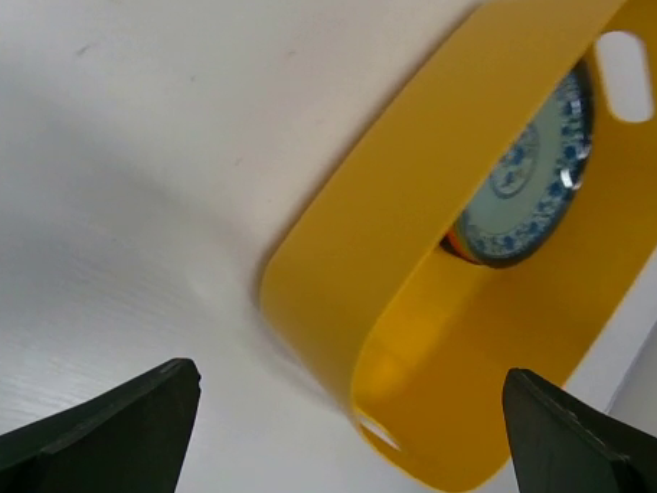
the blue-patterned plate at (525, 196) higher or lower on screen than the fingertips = higher
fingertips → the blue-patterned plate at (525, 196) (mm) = 306
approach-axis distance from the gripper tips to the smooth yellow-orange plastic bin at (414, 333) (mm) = 198
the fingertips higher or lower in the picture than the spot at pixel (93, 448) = higher
